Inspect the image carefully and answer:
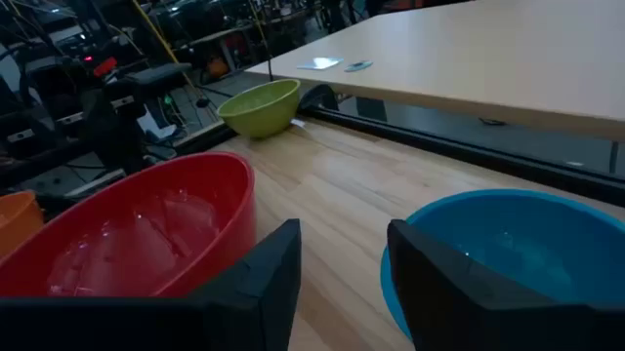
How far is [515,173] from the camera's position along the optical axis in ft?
1.129

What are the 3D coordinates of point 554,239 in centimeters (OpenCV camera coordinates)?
(16.4, 4.3, 21.3)

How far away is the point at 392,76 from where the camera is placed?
0.661 m

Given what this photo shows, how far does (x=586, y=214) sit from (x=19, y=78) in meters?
0.653

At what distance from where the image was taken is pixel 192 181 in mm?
366

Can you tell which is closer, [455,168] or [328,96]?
[455,168]

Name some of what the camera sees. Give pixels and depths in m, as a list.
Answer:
- red bowl (137, 234): 0.343 m
- blue bowl (508, 254): 0.231 m

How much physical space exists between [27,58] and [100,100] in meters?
0.097

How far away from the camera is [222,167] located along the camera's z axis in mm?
341

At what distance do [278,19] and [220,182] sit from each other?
3773mm

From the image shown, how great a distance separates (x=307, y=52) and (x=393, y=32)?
12.20 inches

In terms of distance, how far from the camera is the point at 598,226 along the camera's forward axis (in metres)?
0.194

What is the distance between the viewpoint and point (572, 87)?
0.405 meters

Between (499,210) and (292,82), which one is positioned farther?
(292,82)

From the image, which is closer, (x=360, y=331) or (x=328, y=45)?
(x=360, y=331)

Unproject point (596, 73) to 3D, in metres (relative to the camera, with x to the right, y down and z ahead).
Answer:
(0.377, -0.138, 0.418)

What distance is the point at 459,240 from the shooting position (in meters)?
0.245

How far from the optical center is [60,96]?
1.497ft
